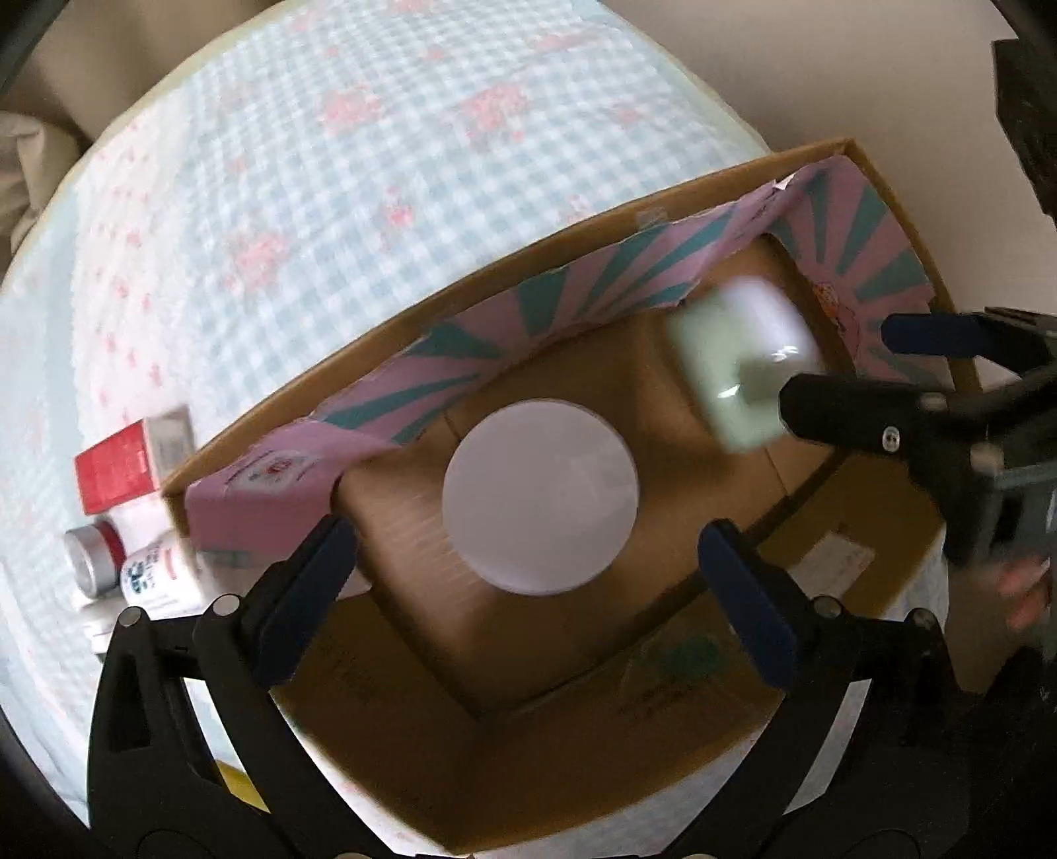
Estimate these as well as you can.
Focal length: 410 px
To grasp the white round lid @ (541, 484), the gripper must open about 3 inches.
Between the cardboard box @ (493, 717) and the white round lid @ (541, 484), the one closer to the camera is the white round lid.
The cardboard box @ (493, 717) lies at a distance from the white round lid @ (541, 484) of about 5 inches.
